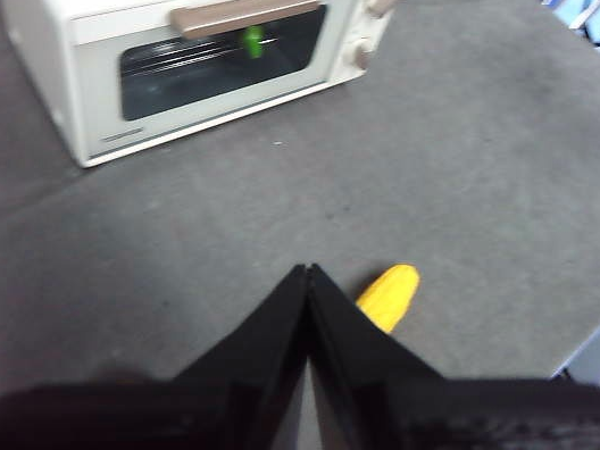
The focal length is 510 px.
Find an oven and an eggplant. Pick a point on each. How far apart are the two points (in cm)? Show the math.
Oven: pixel (194, 19), depth ~ 40.7 cm
Eggplant: pixel (253, 42), depth ~ 51.7 cm
Gap across the image ~ 3.7 cm
Depth gap = 51.7 - 40.7 = 11.0 cm
Distance = sqrt(gap across the image**2 + depth gap**2) = sqrt(3.7**2 + 11.0**2) = 11.6 cm
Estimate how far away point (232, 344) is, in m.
0.089
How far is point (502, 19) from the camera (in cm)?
89.6
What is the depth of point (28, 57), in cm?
52.0
